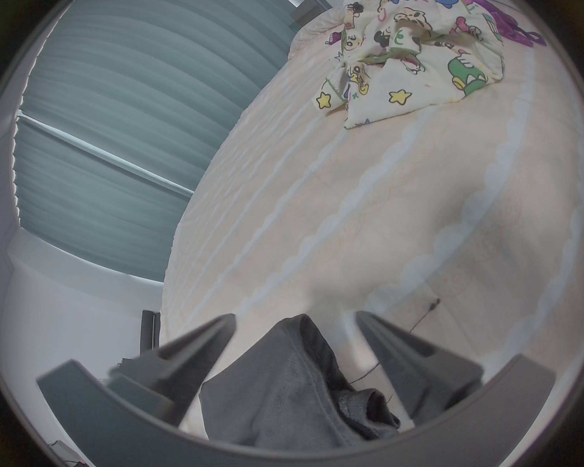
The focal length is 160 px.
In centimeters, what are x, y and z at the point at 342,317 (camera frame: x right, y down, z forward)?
(3.7, 6.2, 10.8)

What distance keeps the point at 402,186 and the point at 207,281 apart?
1.185 ft

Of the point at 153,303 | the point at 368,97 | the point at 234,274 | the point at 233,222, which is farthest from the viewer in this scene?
the point at 153,303

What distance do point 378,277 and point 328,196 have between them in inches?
3.50

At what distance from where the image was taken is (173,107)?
0.82m

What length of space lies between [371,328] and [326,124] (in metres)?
0.23

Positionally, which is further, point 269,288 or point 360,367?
point 269,288

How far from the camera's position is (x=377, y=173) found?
0.12 metres

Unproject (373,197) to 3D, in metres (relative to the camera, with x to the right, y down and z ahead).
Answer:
(0.065, -0.029, 0.120)

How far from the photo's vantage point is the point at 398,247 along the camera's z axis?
3.78 inches

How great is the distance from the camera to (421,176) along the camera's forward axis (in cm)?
9.5

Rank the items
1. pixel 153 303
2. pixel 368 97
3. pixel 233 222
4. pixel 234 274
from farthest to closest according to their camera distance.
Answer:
pixel 153 303 > pixel 233 222 > pixel 234 274 > pixel 368 97

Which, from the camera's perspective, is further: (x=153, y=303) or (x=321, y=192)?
(x=153, y=303)

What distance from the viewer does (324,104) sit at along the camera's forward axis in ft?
0.57

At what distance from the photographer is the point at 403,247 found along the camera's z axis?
94 millimetres

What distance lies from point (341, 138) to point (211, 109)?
1323mm

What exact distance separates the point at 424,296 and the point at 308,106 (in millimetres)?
321

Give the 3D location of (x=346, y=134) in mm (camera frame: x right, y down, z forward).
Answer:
(62, -113, 162)

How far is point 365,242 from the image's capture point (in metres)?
0.11

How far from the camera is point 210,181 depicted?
0.64 m

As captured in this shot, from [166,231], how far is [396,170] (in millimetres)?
1989

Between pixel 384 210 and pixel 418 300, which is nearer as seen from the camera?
pixel 418 300

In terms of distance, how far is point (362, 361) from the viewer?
86mm
